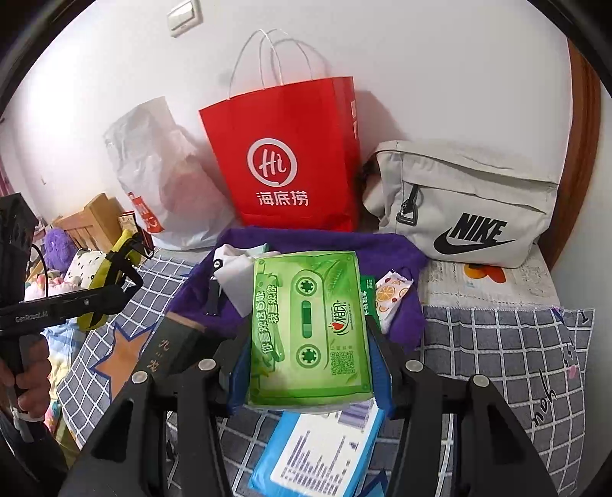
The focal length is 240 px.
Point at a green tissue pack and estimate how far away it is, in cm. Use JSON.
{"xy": [308, 329], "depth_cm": 9.4}
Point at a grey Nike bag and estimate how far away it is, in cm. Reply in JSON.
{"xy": [471, 207], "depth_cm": 27.3}
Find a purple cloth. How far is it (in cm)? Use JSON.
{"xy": [398, 260], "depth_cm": 32.8}
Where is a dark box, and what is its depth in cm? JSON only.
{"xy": [168, 352], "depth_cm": 23.5}
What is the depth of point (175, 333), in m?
0.254
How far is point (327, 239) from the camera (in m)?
0.389
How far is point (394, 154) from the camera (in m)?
0.299
